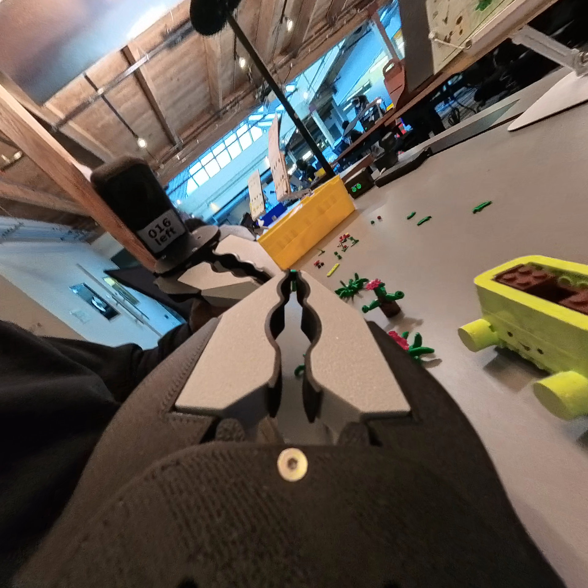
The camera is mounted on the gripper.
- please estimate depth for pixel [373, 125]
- The depth is 94.4 in.
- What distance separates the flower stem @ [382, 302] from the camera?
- It's 9.2 in away.
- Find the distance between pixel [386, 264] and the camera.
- Depth: 12.7 in.
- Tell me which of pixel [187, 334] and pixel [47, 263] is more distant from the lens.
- Pixel [47, 263] is the more distant one.
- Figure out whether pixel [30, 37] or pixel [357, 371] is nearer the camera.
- Pixel [357, 371], by the look of it.
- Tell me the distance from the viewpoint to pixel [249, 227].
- It's roughly 57.6 in from the lens.
